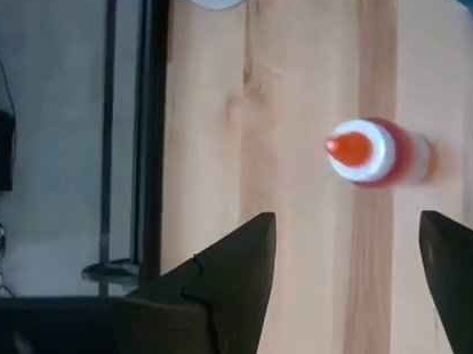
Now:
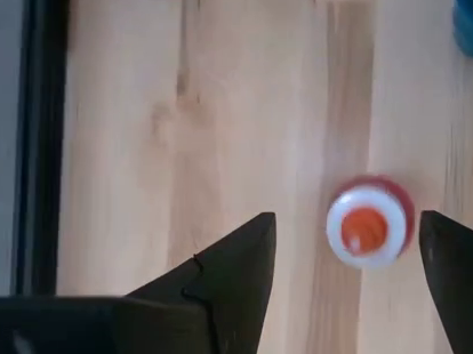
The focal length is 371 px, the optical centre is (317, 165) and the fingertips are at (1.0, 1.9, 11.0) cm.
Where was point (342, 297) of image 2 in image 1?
[377, 244]
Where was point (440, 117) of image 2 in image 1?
[458, 80]
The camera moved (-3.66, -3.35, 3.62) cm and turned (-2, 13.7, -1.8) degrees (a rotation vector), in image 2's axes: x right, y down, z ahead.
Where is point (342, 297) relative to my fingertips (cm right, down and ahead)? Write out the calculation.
Match in image 1: (377, 244)
Lens distortion: small
With the camera's turn undone = (377, 244) rotated by (2, -13.7, 1.8) degrees = (285, 230)
Disparity in y = 230 - 297 = -67 px
Pixels from centre = 230 - 165 = 65 px
Depth = (focal length * move down - pixels from centre * move ahead) / disparity = (371 * (-3.35) - 65 * 3.62) / (-67) = (-1242.85 - 235.3) / (-67) = -1478.15 / (-67) = 22.1 cm
Right of the camera = (x - centre x) * depth / focal length = (342 - 317) * 22.1 / 371 = 1.5 cm
Down from the camera = (y - centre y) * depth / focal length = (297 - 165) * 22.1 / 371 = 7.9 cm
From the fingertips = (right, down, depth) - fingertips = (1.5, 7.9, 22.1) - (1.0, 1.9, 11.0) = (0.5, 6.0, 11.1) cm
Between the fingers? no
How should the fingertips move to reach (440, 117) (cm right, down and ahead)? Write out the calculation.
Match in image 1: (458, 80)
Lens distortion: small
With the camera's turn undone = (458, 80) rotated by (2, -13.7, 1.8) degrees = (367, 75)
Disparity in x = 367 - 440 = -73 px
Pixels from centre = 367 - 317 = 50 px
Depth = (focal length * move right - pixels from centre * move ahead) / disparity = (371 * (-3.66) - 50 * 3.62) / (-73) = (-1357.86 - 181) / (-73) = -1538.86 / (-73) = 21.1 cm
Right of the camera = (x - centre x) * depth / focal length = (440 - 317) * 21.1 / 371 = 7.0 cm
Down from the camera = (y - centre y) * depth / focal length = (117 - 165) * 21.1 / 371 = -2.7 cm
From the fingertips = (right, down, depth) - fingertips = (7.0, -2.7, 21.1) - (1.0, 1.9, 11.0) = (6.0, -4.6, 10.1) cm
Between the fingers? no
